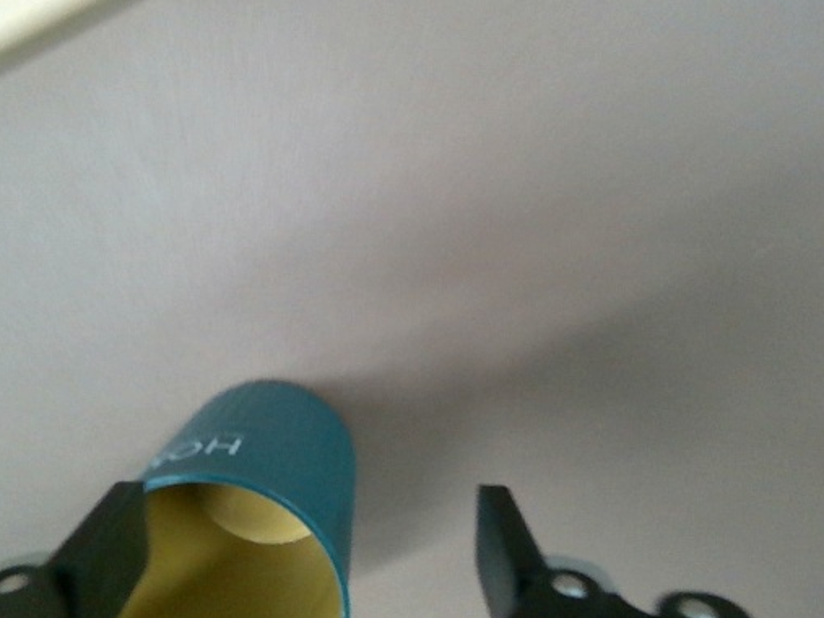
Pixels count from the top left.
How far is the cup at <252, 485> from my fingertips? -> approx 2.4 centimeters
